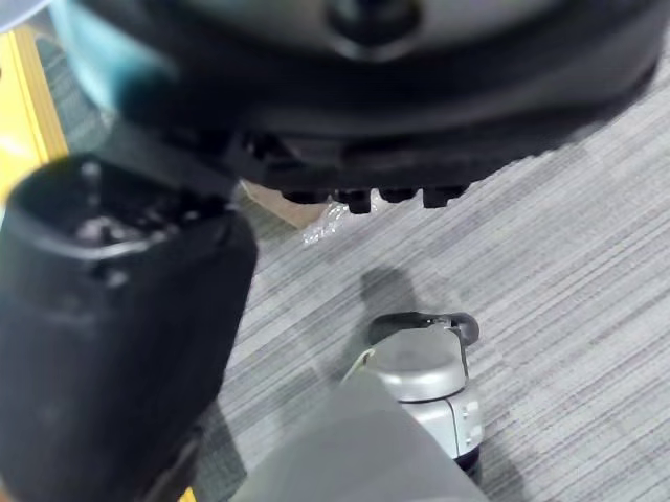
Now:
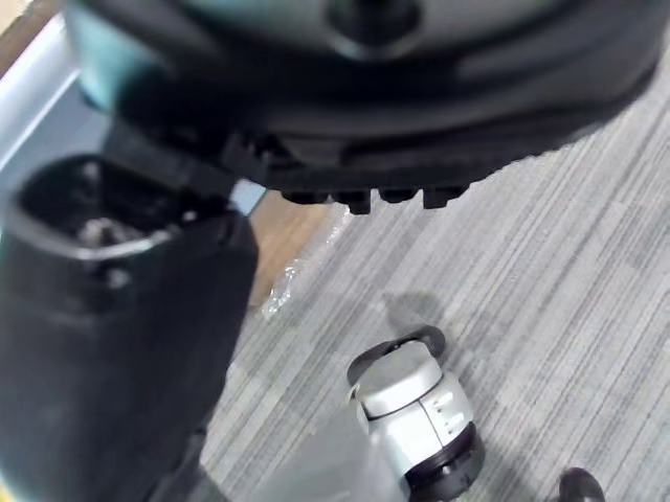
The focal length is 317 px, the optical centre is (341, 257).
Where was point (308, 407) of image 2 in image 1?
[312, 344]
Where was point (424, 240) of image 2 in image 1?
[496, 225]
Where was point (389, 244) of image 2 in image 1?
[456, 216]
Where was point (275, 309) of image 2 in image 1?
[311, 238]
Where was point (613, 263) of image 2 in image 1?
out of view
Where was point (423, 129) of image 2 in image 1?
on the gripper
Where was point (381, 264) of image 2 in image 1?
[439, 233]
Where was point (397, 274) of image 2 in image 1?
[452, 250]
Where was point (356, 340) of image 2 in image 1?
[383, 300]
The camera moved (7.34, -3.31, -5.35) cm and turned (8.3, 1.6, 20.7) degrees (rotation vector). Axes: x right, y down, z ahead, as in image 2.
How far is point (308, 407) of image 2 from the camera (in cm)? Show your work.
In image 1: (312, 344)
Lens distortion: small
With the camera's turn undone = (312, 344) rotated by (-8.3, -1.6, -20.7) degrees = (344, 402)
Shift in x = 344 − 308 = 36 px
Pixels from centre = 344 − 341 = 3 px
Depth = (focal length × move right − pixels from centre × move ahead) ÷ shift = (317 × 7.34 − 3 × (-5.35)) ÷ 36 = (2326.78 − (-16.05)) ÷ 36 = 2342.83 ÷ 36 = 65.1 cm
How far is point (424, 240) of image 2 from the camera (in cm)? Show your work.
In image 1: (496, 225)
Lens distortion: small
With the camera's turn undone = (496, 225) rotated by (-8.3, -1.6, -20.7) degrees = (470, 221)
Shift in x = 470 − 424 = 46 px
Pixels from centre = 470 − 341 = 129 px
Depth = (focal length × move right − pixels from centre × move ahead) ÷ shift = (317 × 7.34 − 129 × (-5.35)) ÷ 46 = (2326.78 − (-690.15)) ÷ 46 = 3016.93 ÷ 46 = 65.6 cm
